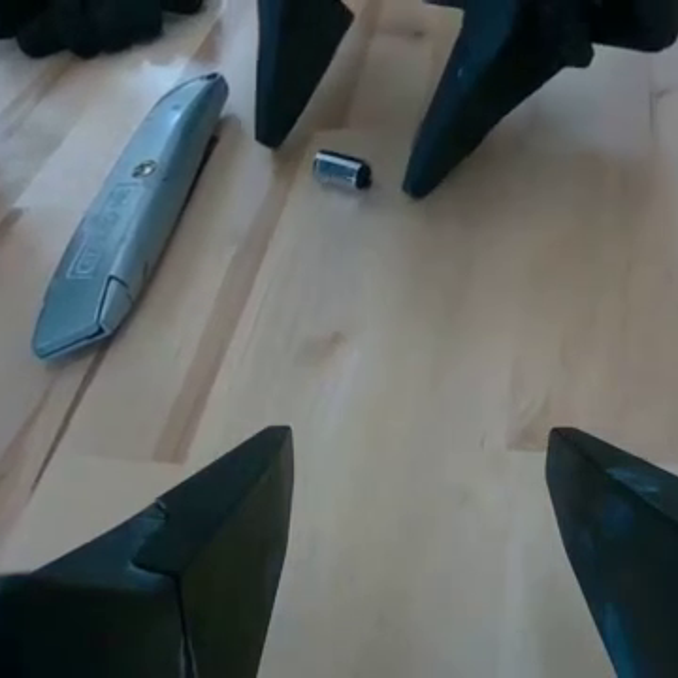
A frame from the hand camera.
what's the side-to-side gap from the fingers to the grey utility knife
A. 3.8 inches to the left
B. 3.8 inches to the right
A
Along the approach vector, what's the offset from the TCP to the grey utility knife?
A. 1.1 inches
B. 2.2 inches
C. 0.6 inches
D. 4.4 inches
D
